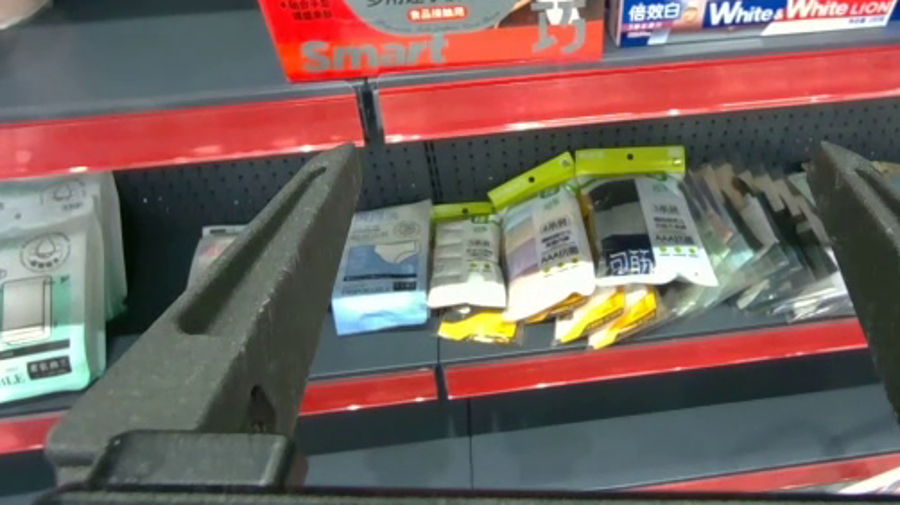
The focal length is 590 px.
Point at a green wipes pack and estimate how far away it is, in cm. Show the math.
Pixel: (33, 249)
Edge pixels: (31, 209), (35, 395)
Apparent span = √((35 - 31)² + (395 - 209)²) = 186 px
Actual span ≈ 22.7 cm
Distance from the camera = focal length · actual span / apparent span = 590 · 22.7 / 186 = 72.0 cm
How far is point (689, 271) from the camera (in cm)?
67.8
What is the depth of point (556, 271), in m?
0.712
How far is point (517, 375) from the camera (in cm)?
71.1
